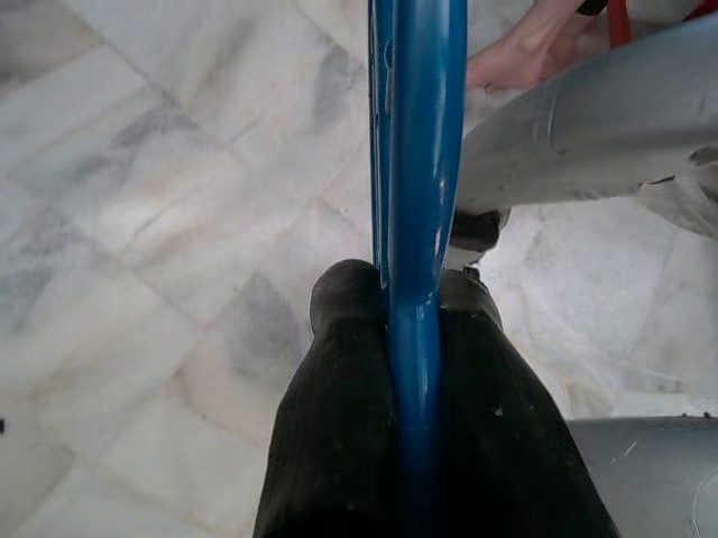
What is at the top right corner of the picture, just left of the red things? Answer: It is a person's bare foot.
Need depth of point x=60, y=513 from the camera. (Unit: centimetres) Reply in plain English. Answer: Close to 70.2 centimeters.
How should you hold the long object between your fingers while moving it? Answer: Grip firmly, move slowly, avoid people nearby.
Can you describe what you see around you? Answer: My dark gripper fingers are closed around a smooth, shiny blue object above a pale, marble-like tiled floor. Thick grey tube-like parts are on the right side. Someone's bare foot is on the floor near the top right.
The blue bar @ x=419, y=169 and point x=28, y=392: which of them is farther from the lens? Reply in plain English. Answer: Point x=28, y=392 sits farther back.
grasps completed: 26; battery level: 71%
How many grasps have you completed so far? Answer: I have completed 26 grasps so far.
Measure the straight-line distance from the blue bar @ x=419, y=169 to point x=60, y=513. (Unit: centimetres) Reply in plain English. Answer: Best guess: 89.3 centimeters.
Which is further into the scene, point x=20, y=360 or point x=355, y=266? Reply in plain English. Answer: Probably point x=20, y=360.
